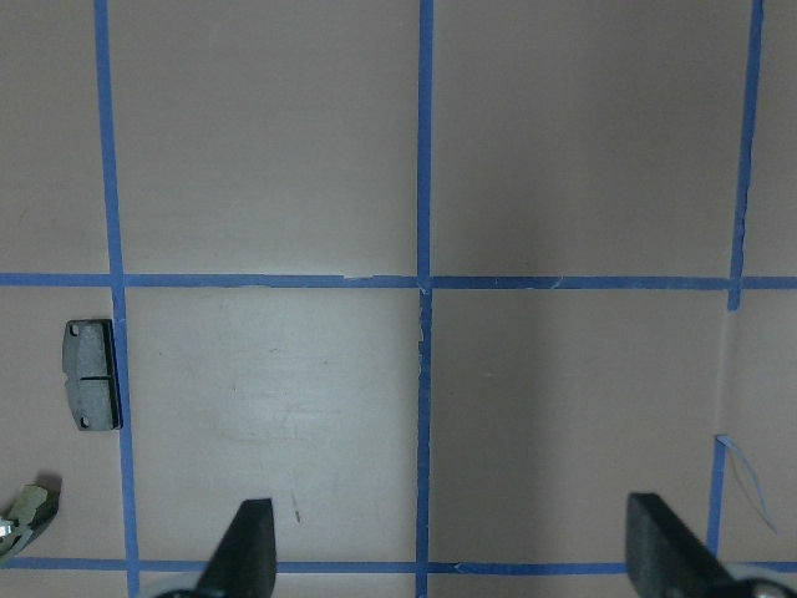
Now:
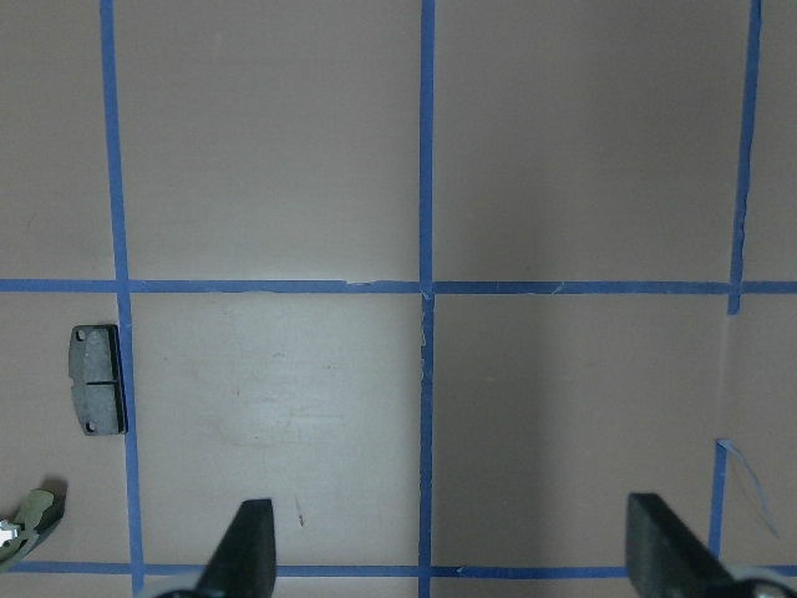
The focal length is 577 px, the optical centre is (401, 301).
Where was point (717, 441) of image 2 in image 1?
[717, 437]
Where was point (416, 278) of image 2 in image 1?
[414, 273]
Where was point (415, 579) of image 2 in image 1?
[412, 576]
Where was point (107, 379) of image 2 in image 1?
[101, 374]
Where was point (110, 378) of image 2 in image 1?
[104, 373]
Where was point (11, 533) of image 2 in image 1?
[5, 530]
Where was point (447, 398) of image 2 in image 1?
[445, 393]
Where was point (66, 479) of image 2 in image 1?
[60, 474]
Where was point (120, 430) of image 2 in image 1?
[114, 425]
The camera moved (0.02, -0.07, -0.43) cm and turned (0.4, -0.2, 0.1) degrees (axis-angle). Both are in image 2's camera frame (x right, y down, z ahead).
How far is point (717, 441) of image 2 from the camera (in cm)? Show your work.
Same point in image 1: (717, 437)
Lens distortion: small
With the camera's turn undone = (717, 437) rotated by (-0.4, 0.2, -0.1) degrees = (720, 441)
Shift in x = 720 − 717 = 3 px, too small to triangulate
Estimated depth ≈ 46.9 cm
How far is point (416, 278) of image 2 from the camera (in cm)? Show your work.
Same point in image 1: (414, 273)
Lens distortion: small
With the camera's turn undone = (414, 273) rotated by (-0.4, 0.2, -0.1) degrees = (416, 277)
Shift in y = 277 − 278 = -1 px, too small to triangulate
Estimated depth ≈ 45.3 cm
